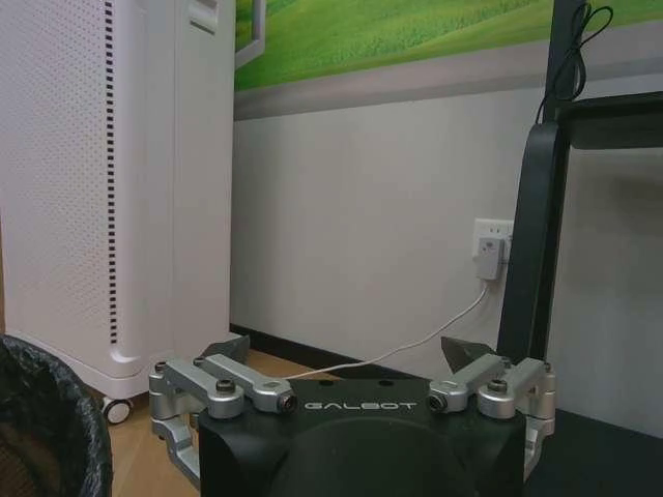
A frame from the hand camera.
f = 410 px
Let me check the distance from the surface at (161, 326) to the surface at (309, 256). Roughly is fine. Write numbers in words.
Seventeen inches
Let me check the distance from the surface at (633, 176) to the surface at (359, 245). Roughly is fine. Write numbers in words.
Twenty-two inches
Let me check the distance from the surface at (259, 350) to the surface at (656, 350). Roughly is fine. Write numbers in words.
Thirty-seven inches
distance from camera to the surface at (625, 173)? Roughly is fine. Write numbers in words.
Twenty-eight inches
Tell me how far into the scene the surface at (259, 350) sits, measured from the camera. Roughly is fine. Write numbers in words.
Forty-eight inches
